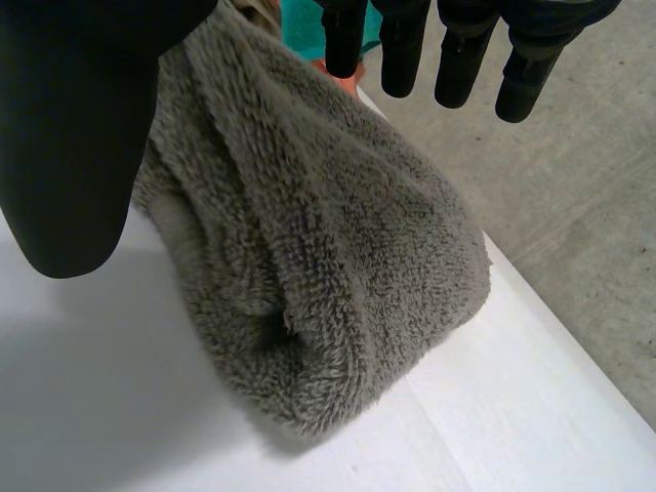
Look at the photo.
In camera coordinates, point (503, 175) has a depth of 70.4 centimeters.
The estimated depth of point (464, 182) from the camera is 74.5 centimeters.
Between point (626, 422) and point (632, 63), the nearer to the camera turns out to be point (626, 422).
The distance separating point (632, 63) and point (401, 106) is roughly 38.8 centimeters.
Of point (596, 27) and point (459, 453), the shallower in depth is point (459, 453).
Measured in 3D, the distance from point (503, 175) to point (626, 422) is 40.8 centimeters.
